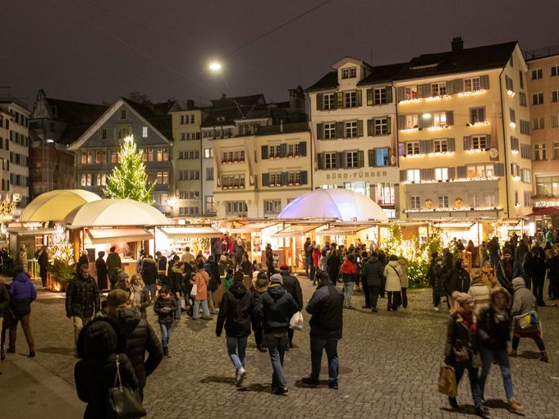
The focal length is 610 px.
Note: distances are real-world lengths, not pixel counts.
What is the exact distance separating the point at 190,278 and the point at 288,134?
3851cm

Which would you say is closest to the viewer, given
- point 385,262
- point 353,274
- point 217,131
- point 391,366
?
point 391,366

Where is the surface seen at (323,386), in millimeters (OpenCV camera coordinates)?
(657, 2626, 9089)

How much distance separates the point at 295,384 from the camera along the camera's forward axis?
9.27 m

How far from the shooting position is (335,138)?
5281cm

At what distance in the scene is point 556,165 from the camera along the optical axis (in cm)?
5060

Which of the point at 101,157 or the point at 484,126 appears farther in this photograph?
the point at 101,157

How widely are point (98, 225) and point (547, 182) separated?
133 feet

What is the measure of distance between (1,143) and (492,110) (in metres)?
48.4

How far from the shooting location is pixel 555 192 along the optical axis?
5079cm

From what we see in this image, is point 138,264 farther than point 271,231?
No

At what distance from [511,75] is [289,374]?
146 ft

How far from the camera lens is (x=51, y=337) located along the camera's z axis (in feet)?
45.3

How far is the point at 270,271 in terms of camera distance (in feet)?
83.3

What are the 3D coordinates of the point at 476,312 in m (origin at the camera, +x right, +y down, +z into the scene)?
(2.56, 1.34, 7.91)

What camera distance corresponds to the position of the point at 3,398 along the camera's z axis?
345 inches

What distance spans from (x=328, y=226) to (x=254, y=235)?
4.66m

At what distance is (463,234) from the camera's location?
35975 mm

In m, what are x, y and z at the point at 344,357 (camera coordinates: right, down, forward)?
(1.17, 2.68, 11.08)

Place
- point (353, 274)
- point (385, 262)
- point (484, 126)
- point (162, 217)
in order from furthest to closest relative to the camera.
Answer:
point (484, 126)
point (162, 217)
point (385, 262)
point (353, 274)

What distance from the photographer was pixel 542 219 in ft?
164

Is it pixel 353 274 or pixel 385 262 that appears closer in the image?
pixel 353 274

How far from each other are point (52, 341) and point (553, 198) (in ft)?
153
